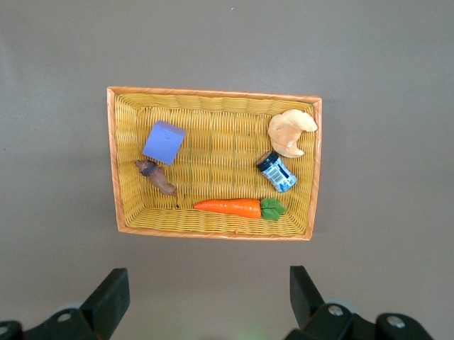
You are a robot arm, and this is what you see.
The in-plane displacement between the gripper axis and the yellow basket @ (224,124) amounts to 6 mm to the right and 109 mm up.
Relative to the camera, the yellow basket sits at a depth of 563 mm.
